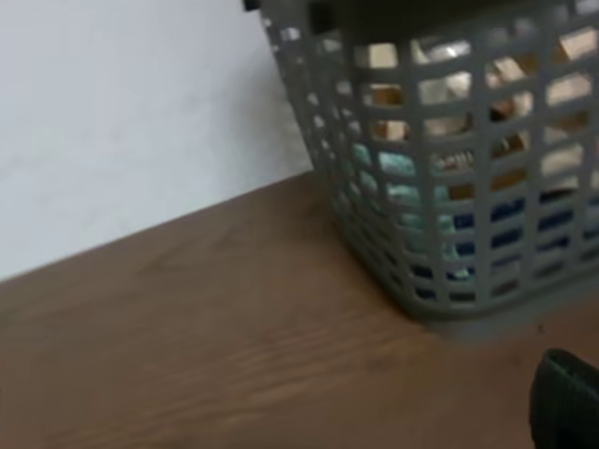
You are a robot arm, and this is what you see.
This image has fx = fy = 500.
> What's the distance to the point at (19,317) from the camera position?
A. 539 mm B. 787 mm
A
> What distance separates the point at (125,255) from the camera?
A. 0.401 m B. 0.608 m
B
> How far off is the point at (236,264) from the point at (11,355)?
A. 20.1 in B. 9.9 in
B
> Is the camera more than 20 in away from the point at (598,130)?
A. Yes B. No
B
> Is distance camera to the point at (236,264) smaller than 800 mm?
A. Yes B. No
A
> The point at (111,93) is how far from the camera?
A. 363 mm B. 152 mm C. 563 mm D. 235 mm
C
